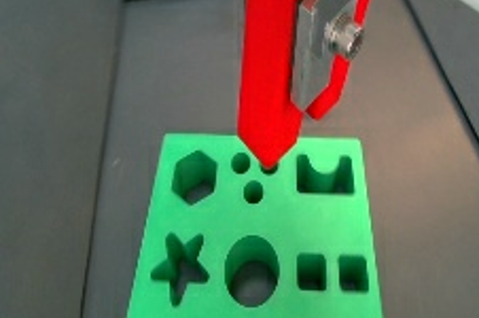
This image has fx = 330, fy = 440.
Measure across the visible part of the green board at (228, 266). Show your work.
True size ≈ 22.7 cm
Opposite edges: (138, 266), (376, 266)
Apparent size = 376 - 138 = 238 px
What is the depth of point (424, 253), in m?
0.368
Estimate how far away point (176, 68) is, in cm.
51.5
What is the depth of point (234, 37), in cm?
54.7
